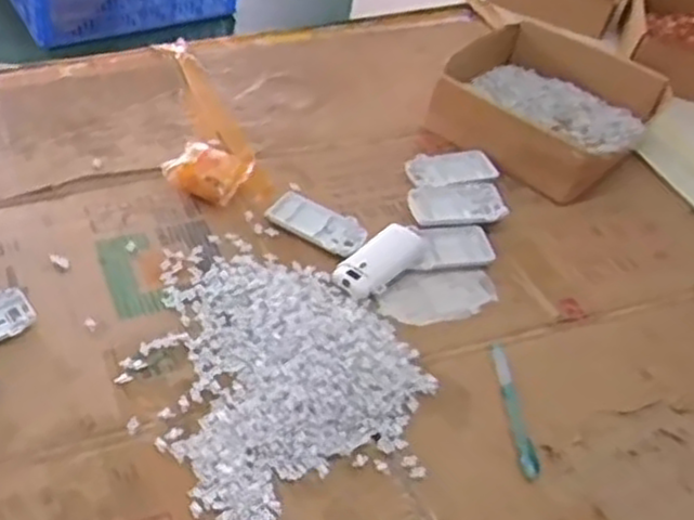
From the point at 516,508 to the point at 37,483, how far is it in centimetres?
35.7

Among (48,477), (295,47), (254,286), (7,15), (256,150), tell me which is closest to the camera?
(48,477)

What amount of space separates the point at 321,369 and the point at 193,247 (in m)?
0.187

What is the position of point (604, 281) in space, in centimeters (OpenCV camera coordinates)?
(23.4, 2.1, 79.1)

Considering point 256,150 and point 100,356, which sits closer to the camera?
point 100,356

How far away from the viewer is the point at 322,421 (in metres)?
0.617

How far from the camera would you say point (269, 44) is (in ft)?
3.264

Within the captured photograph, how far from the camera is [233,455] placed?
1.965 ft

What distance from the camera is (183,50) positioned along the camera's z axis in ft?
3.141

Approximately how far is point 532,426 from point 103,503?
0.346m

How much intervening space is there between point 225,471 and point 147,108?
1.455ft

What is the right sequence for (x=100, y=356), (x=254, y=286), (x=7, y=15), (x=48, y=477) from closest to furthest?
1. (x=48, y=477)
2. (x=100, y=356)
3. (x=254, y=286)
4. (x=7, y=15)

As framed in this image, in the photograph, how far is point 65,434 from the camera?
0.583m

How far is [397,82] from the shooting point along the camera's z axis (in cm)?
98.6

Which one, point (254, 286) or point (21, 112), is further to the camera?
point (21, 112)

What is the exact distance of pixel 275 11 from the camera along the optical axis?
2151mm

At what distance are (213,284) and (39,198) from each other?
0.204 meters

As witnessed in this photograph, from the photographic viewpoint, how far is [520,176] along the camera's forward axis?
34.41 inches

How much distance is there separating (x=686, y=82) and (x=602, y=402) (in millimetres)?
486

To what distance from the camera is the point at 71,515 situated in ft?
1.791

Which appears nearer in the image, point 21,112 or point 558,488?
point 558,488

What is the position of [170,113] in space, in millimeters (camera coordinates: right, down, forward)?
(-193, -160, 863)

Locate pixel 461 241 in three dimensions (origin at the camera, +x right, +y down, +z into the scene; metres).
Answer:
(0.106, -0.017, 0.793)
